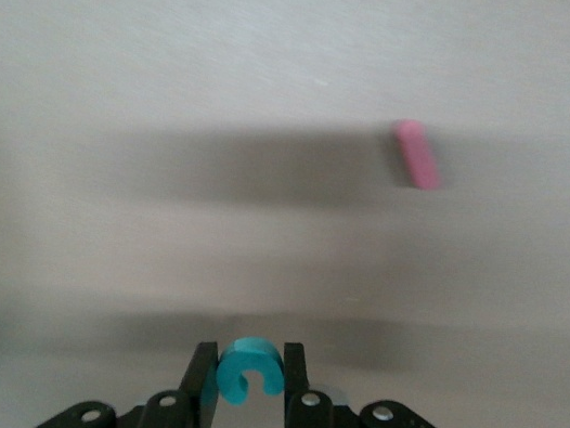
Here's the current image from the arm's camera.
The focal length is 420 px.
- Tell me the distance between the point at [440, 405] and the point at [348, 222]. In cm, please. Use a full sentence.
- The distance of the point at [440, 405] from the point at [348, 222] is about 9.9 cm.
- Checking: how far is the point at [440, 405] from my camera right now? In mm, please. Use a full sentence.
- The distance from the camera to the point at [440, 405] is 196 mm.
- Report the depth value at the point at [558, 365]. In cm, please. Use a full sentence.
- Looking through the camera, the point at [558, 365] is about 18.9 cm away.
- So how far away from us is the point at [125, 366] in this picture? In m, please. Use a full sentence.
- In camera coordinates, the point at [125, 366] has a depth of 0.196 m.
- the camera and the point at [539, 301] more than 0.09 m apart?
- Yes.
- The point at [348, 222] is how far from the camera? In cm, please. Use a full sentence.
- The camera is separated from the point at [348, 222] by 17.5 cm.
